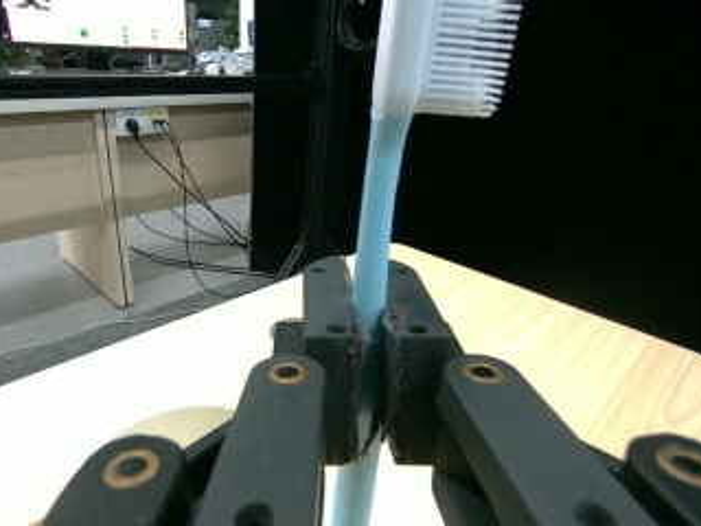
(1) Work out how far the toothbrush at (377, 220) is from the camera's viewpoint.
A) 5.1 cm B) 13.6 cm C) 22.3 cm D) 8.3 cm
Solution: D) 8.3 cm
(2) At what distance from the camera does the spot at pixel (253, 301) appear?
A) 10.1 cm B) 4.8 cm C) 45.3 cm D) 21.4 cm
Solution: C) 45.3 cm
(3) What's the depth to the spot at pixel (292, 200)?
A) 137.9 cm B) 69.8 cm
Solution: A) 137.9 cm
